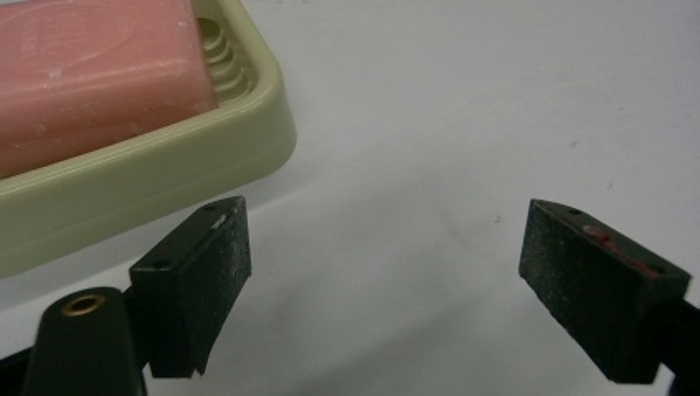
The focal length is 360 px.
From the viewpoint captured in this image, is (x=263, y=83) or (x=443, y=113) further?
(x=443, y=113)

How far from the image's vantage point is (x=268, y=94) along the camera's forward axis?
0.12 metres

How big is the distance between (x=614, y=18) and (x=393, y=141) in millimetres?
162

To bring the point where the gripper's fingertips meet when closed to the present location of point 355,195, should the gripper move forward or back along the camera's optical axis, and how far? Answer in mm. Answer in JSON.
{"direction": "forward", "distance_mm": 23}

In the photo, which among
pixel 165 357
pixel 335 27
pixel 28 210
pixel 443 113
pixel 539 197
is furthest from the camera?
pixel 335 27

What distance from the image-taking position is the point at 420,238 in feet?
0.42

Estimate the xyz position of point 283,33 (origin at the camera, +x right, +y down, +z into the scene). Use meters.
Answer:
(-0.033, -0.084, 0.183)

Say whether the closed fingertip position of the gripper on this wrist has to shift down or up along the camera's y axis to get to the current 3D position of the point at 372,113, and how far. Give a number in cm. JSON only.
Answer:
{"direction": "up", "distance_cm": 4.4}

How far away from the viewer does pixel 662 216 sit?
0.14 meters

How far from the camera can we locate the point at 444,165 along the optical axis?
5.66 inches

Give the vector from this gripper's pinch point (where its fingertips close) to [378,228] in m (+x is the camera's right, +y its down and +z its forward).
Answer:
(0.000, 0.005, 0.016)

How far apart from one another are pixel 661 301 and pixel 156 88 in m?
0.13

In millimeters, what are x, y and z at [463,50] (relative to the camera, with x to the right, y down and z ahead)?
(58, -75, 181)

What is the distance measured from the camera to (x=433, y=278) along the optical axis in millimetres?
120

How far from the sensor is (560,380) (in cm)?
10.5

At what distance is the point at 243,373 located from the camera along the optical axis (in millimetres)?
104

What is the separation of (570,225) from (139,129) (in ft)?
0.40

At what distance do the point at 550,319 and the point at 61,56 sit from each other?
16.8 cm

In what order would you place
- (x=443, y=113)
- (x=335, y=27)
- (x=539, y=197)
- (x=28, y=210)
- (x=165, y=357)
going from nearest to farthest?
(x=165, y=357)
(x=28, y=210)
(x=539, y=197)
(x=443, y=113)
(x=335, y=27)

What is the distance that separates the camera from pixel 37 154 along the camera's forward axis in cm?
10.5

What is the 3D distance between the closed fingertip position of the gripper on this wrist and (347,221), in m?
0.02

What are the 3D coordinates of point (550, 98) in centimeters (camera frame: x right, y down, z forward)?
(9.5, -4.6, 16.6)

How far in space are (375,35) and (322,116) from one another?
0.06m

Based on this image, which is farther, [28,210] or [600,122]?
[600,122]

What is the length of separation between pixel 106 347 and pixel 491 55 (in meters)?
0.19

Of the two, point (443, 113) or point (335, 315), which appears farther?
point (443, 113)

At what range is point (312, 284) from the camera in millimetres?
117
